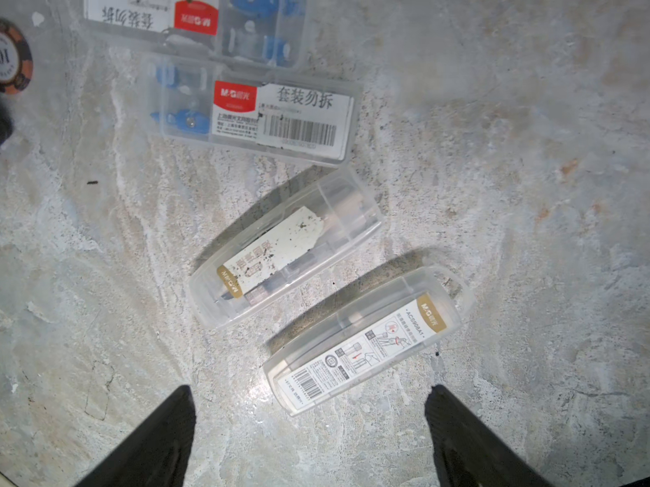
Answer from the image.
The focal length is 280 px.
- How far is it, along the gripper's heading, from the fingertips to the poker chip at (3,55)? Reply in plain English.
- For the fingertips to be even with the poker chip at (3,55), the arm must advance 14.5 cm.
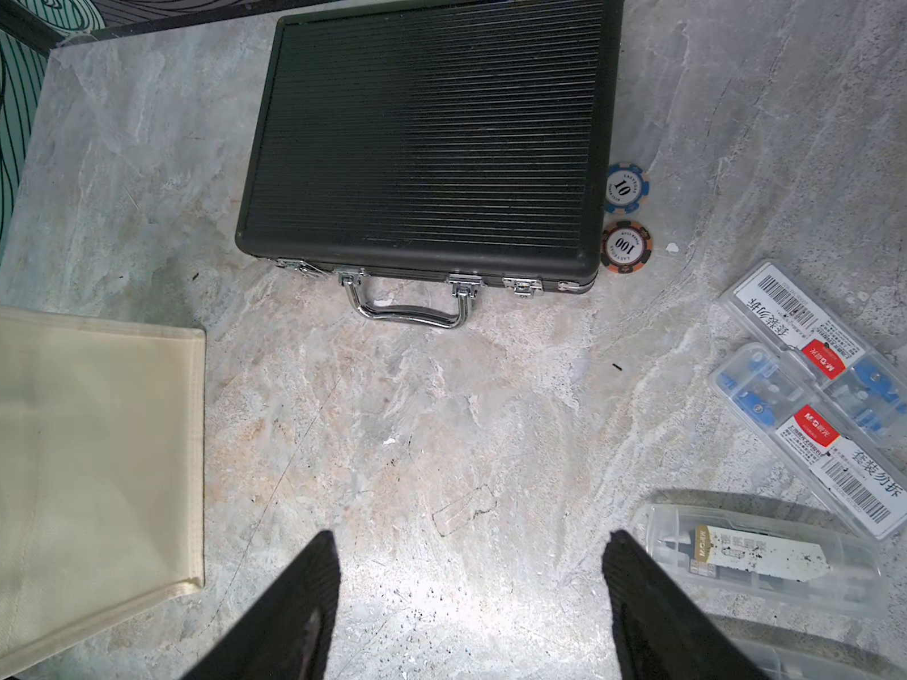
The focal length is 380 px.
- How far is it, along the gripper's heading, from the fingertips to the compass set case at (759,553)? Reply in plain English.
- For the fingertips to be even with the compass set case at (759,553), the arm must advance 10.8 cm.
